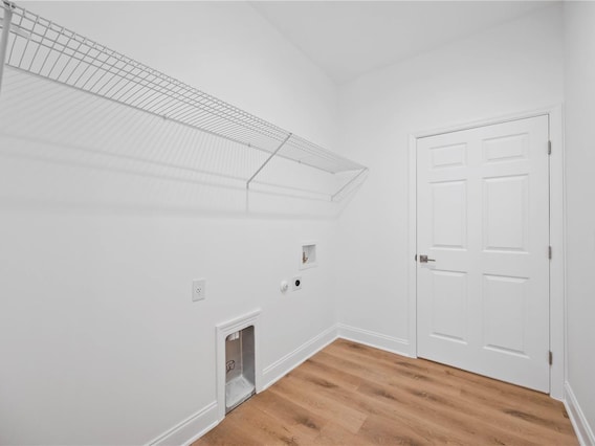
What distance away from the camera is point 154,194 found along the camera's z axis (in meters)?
1.39

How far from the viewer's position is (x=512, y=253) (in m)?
1.93

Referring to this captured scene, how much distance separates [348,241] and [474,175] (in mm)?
1252

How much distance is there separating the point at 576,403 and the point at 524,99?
2001mm

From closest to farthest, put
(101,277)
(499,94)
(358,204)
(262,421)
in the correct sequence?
(101,277)
(262,421)
(499,94)
(358,204)

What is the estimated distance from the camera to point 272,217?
81.4 inches

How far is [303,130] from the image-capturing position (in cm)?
238

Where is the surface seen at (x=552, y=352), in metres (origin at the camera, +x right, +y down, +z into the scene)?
(1.77, 0.89, 1.77)

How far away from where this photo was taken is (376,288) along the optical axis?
8.44 feet

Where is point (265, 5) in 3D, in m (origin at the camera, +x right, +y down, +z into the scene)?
(-0.22, -1.53, 1.91)

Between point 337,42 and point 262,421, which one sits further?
point 337,42

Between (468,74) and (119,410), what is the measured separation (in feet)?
10.3

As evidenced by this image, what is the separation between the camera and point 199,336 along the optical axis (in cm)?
157

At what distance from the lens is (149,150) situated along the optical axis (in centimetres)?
136

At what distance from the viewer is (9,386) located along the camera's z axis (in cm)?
100

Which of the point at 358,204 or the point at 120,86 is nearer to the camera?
the point at 120,86

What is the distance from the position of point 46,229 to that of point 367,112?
2.56m

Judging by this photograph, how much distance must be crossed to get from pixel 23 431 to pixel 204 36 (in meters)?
2.00

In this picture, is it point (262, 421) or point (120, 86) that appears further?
point (262, 421)

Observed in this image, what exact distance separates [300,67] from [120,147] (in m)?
1.73

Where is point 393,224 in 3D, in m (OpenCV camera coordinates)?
(0.90, 0.02, 2.47)

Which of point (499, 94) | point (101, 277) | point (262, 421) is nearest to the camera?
point (101, 277)

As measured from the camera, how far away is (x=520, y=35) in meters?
1.90
